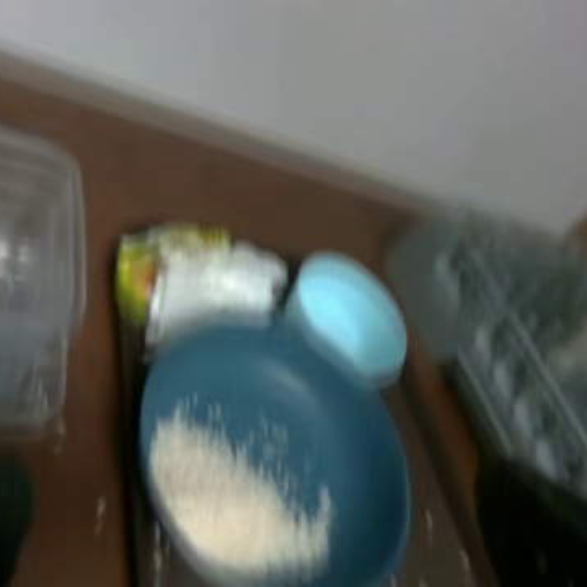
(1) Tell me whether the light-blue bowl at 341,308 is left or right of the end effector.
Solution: Right.
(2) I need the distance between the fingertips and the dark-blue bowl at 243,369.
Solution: 12.6 inches.
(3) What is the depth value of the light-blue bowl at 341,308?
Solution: 20.5 inches.
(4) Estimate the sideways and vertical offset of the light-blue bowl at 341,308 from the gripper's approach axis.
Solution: 3.4 inches right, then 6.7 inches down.
